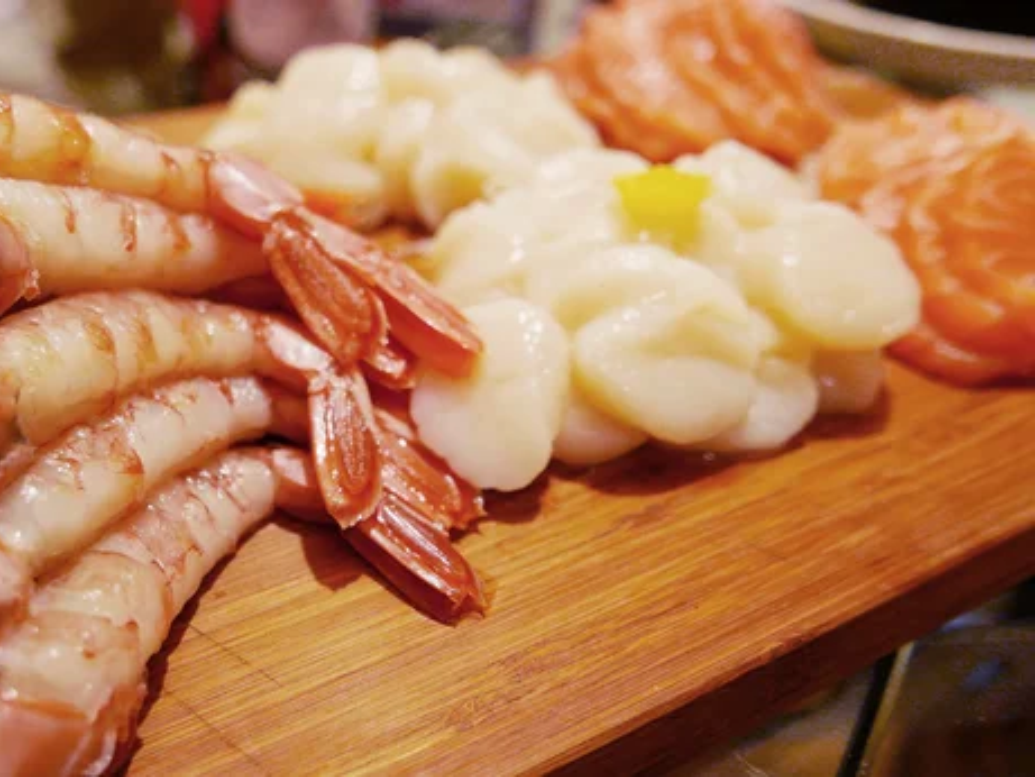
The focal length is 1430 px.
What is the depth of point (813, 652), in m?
0.252
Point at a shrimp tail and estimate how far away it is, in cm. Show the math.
Pixel: (380, 290)
Opposite edges: (270, 232), (474, 362)
Span in pixels = √((474 - 270)² + (362 - 232)²) = 242 px
Real span ≈ 4.7 cm
Depth = focal length × real span / span in pixels = 1430 × 4.7 / 242 = 27.8 cm
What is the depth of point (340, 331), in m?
0.274
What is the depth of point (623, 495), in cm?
28.5
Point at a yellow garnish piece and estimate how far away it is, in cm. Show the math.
Pixel: (663, 203)
Opposite edges: (616, 187), (697, 212)
Span in pixels = √((697 - 616)² + (212 - 187)²) = 85 px
Real span ≈ 1.8 cm
Depth = focal length × real span / span in pixels = 1430 × 1.8 / 85 = 30.3 cm
